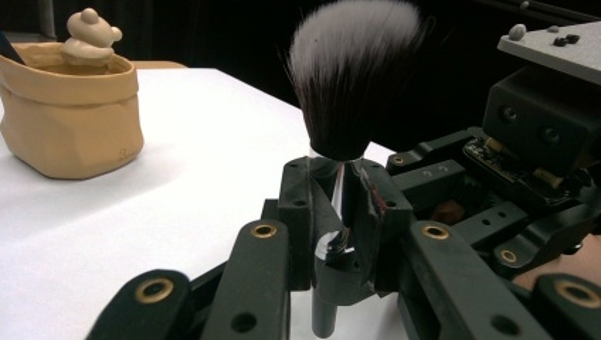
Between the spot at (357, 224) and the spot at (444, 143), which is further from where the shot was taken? spot at (444, 143)
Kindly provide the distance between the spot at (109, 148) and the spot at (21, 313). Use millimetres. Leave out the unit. 118
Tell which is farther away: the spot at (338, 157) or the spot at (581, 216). spot at (581, 216)
